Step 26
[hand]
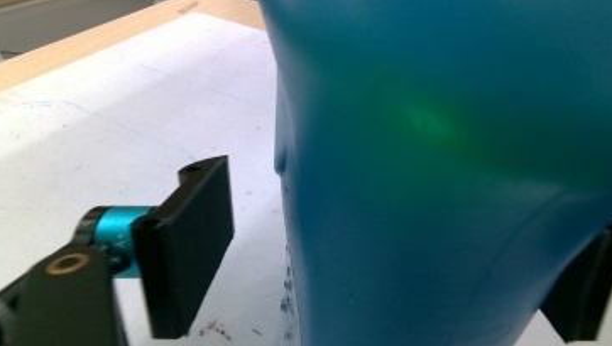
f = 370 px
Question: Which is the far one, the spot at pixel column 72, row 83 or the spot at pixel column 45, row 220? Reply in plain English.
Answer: That's the spot at pixel column 72, row 83.

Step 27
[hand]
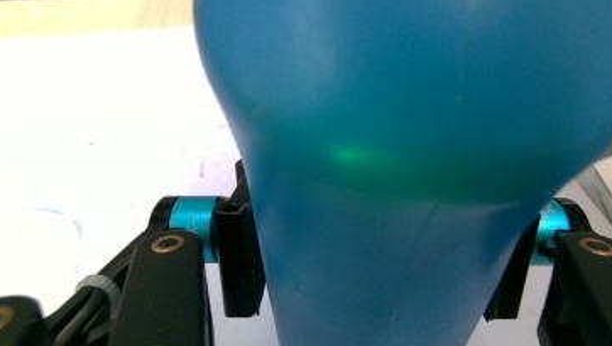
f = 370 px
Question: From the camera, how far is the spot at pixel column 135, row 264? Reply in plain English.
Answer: Maybe 6.6 cm.

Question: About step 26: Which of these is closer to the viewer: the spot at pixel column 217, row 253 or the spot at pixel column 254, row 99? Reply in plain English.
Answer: That's the spot at pixel column 217, row 253.

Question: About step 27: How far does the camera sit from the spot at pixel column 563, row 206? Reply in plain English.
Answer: I'd estimate 8.3 cm.

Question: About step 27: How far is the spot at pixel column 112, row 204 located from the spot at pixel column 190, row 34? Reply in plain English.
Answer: About 18.7 cm, straight-line.

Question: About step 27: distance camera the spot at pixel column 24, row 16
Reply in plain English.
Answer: Depth: 37.2 cm.

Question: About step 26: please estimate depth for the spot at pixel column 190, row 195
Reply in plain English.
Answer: It's roughly 9.0 cm from the lens.

